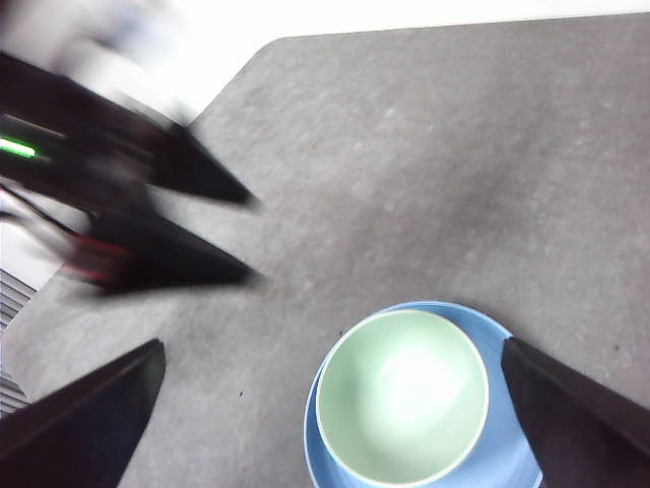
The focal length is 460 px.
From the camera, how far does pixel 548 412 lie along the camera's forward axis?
0.099 meters

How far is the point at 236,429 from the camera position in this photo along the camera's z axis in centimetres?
45.0

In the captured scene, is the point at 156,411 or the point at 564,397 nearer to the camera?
the point at 564,397

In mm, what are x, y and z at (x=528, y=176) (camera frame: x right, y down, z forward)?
(208, -70, 488)

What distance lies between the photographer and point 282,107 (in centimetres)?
78.8

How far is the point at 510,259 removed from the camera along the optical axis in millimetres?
440

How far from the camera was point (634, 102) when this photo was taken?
0.490m

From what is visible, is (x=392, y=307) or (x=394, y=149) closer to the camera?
(x=392, y=307)

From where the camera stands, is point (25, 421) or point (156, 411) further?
point (156, 411)

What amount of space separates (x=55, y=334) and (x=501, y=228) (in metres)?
0.621

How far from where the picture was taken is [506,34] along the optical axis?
65.1cm

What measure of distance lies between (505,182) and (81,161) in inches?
16.30

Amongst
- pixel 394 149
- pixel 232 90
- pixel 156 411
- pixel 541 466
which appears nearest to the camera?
pixel 541 466

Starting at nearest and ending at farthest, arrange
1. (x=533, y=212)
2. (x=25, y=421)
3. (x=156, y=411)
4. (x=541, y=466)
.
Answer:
(x=25, y=421)
(x=541, y=466)
(x=533, y=212)
(x=156, y=411)

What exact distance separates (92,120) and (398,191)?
1.255 feet

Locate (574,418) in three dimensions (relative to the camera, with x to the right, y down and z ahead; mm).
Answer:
(48, 35, 91)

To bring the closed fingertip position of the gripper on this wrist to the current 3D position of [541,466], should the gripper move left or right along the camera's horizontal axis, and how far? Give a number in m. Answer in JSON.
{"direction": "right", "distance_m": 0.046}

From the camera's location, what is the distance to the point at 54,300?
0.717 m

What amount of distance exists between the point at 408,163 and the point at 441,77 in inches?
6.48

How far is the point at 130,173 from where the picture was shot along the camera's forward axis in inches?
9.06

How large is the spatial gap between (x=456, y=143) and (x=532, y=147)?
0.089 m

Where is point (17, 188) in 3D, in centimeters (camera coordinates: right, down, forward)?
(-15.8, -2.7, 23.1)

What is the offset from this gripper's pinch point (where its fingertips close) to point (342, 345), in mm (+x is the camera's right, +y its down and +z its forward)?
(7, 58, 268)

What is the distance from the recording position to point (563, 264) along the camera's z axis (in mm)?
415

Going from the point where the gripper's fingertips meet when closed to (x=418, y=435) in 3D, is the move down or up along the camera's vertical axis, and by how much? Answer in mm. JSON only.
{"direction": "down", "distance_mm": 130}

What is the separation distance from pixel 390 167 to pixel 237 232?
8.97 inches

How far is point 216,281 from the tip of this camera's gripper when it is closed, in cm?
11.0
